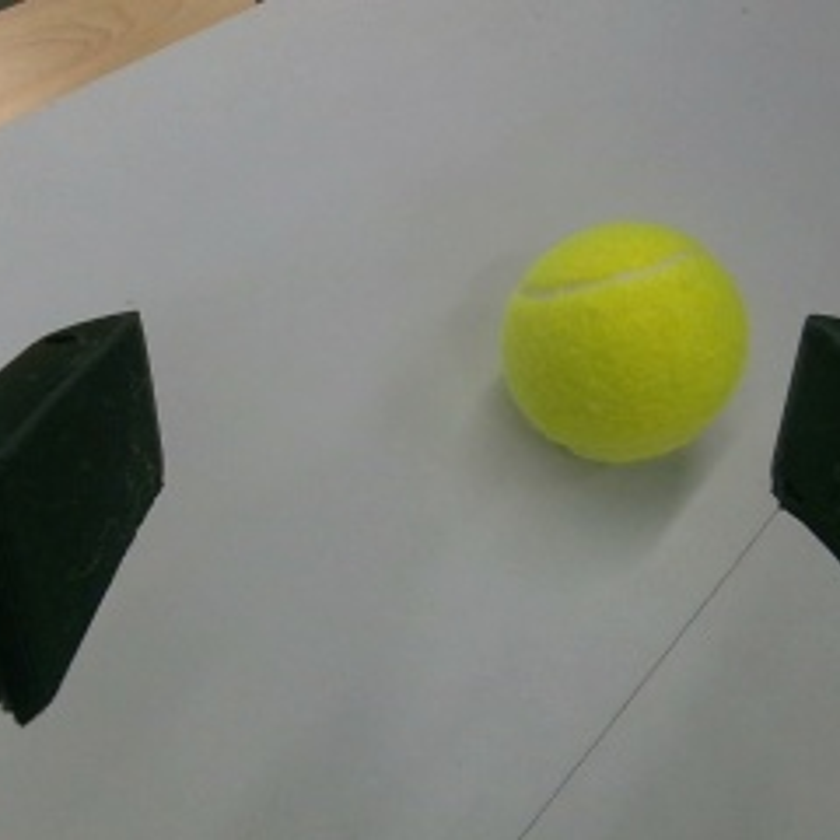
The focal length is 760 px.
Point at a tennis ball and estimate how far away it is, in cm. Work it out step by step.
Position in the image: (624, 337)
Edges: (537, 428), (710, 255)
Apparent size = sqrt((710 - 537)^2 + (428 - 255)^2) = 245 px
Actual size ≈ 6.4 cm
Depth = focal length * actual size / apparent size = 760 * 6.4 / 245 = 19.9 cm
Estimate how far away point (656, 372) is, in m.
0.19
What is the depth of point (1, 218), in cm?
26.8
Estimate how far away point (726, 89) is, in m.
0.34
